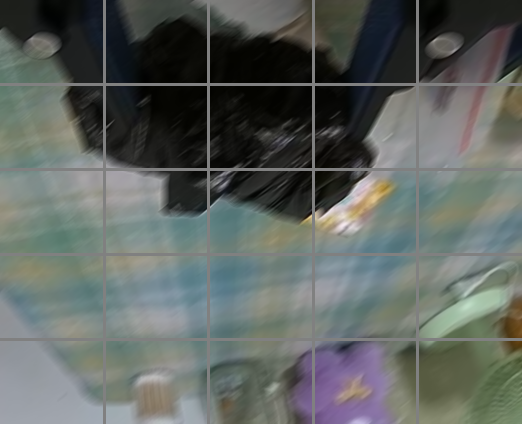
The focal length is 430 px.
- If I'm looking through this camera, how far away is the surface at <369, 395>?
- 0.523 m
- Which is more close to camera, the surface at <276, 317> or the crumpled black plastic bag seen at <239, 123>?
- The crumpled black plastic bag seen at <239, 123>
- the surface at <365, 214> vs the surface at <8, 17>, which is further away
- The surface at <365, 214>
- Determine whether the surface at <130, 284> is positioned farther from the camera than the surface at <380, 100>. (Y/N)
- Y
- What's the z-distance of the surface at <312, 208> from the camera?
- 0.139 m
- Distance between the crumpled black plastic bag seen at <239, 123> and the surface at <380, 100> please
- 0.036 m
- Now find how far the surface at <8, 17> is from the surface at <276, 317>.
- 0.420 m
